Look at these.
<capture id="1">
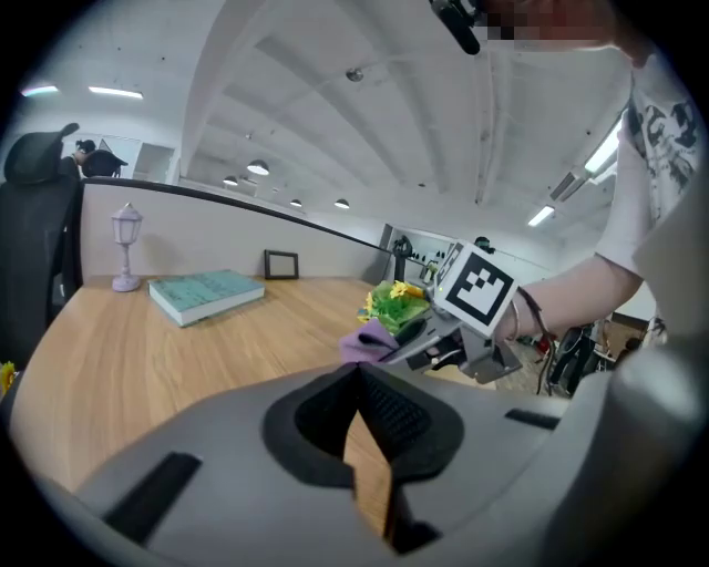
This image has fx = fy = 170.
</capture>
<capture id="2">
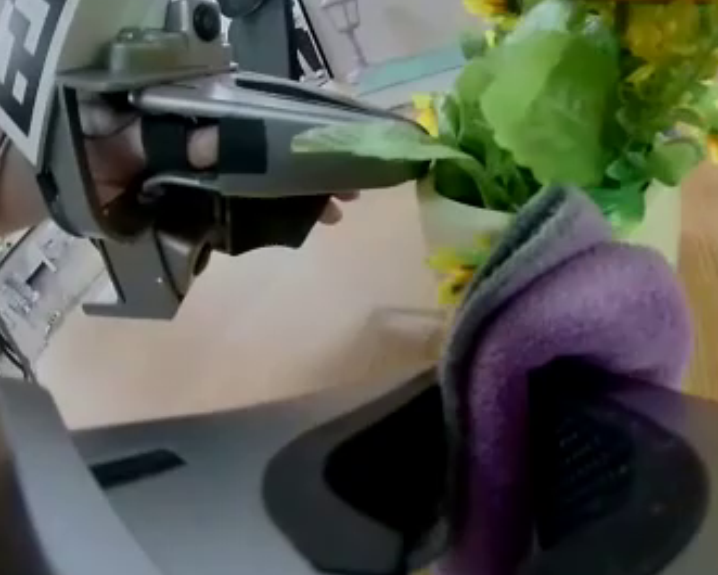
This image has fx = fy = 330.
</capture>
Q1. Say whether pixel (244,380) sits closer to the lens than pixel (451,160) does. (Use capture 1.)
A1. yes

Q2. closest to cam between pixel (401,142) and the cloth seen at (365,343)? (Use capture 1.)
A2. the cloth seen at (365,343)

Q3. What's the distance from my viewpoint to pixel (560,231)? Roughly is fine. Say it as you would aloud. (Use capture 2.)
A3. six centimetres

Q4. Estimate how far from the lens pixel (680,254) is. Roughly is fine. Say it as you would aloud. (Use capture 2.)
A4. twelve centimetres

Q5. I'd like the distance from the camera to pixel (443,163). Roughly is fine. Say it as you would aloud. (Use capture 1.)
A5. three hundred twenty-eight centimetres

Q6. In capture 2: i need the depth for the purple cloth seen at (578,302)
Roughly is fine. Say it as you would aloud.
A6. six centimetres

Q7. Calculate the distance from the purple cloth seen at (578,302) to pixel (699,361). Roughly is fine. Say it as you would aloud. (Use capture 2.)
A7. eleven centimetres

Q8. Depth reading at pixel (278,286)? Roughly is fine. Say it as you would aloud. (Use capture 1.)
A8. fifty-five centimetres

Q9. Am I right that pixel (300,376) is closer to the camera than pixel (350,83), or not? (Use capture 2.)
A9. yes

